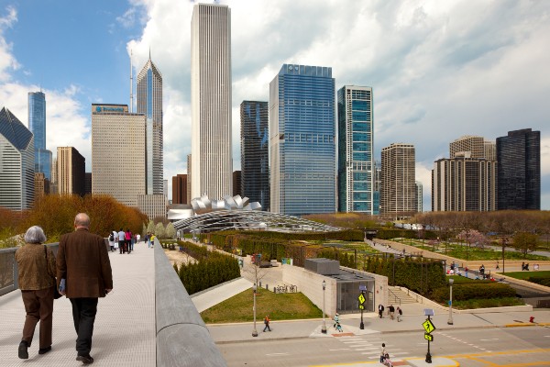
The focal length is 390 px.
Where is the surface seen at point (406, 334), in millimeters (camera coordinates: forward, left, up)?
(25406, -8463, -9701)

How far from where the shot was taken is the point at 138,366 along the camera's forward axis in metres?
3.81

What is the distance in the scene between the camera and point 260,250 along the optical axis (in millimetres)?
54750

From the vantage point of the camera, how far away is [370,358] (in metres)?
20.5

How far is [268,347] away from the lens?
883 inches

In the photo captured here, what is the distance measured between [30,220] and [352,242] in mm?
55484

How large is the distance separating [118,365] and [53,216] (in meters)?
45.2

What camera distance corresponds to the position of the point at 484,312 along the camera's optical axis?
31.8 meters

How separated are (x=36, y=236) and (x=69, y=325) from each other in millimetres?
1519

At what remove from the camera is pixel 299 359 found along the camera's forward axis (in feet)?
66.5

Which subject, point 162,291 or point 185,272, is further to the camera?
point 185,272

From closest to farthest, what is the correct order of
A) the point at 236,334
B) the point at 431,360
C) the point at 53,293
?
the point at 53,293 → the point at 431,360 → the point at 236,334

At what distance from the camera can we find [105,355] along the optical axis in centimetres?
425

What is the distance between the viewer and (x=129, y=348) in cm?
448

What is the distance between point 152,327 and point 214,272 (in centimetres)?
2830

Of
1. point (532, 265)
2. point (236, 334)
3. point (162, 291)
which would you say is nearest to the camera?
point (162, 291)

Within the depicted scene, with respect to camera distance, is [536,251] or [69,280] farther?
[536,251]

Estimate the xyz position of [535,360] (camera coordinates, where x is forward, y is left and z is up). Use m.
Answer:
(21.00, -13.87, -9.38)

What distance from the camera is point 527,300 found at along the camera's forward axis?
3597cm

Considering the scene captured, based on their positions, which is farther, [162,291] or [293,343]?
[293,343]

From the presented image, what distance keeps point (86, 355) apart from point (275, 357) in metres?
18.2

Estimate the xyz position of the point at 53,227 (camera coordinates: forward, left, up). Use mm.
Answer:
(41812, 23439, -4707)

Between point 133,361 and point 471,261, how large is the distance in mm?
56258
